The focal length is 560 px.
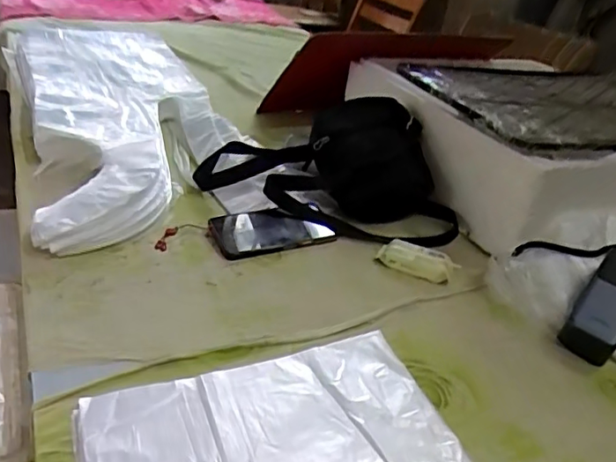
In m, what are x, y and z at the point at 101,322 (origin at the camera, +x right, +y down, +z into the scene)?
(-0.217, 0.096, 0.583)

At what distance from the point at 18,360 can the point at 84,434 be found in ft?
0.581

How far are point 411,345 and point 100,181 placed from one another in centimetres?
44.8

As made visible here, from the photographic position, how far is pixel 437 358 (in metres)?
0.595

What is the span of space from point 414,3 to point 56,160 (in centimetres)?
161.9

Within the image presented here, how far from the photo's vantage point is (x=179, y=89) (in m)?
1.110

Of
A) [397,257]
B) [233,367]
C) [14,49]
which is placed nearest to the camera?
[233,367]

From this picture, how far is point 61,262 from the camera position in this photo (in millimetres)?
653

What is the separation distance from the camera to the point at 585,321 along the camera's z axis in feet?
2.007

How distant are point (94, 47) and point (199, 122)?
15.82 inches

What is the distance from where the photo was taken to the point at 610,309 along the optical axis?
619mm

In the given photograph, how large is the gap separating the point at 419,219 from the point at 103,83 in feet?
2.303

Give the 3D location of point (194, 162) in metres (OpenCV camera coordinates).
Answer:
(-0.190, -0.114, 0.929)

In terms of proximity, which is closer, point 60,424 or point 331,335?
point 60,424

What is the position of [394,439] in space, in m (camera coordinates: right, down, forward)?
(0.075, 0.182, 0.496)

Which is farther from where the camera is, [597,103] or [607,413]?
[597,103]

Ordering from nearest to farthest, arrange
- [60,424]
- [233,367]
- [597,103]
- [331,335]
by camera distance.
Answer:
1. [60,424]
2. [233,367]
3. [331,335]
4. [597,103]

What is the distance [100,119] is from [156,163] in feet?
0.628

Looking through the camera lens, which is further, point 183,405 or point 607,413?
point 607,413

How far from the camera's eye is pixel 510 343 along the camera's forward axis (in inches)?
24.90

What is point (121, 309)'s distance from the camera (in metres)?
0.604

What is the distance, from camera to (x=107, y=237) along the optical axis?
688 mm

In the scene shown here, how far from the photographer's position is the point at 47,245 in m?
0.656
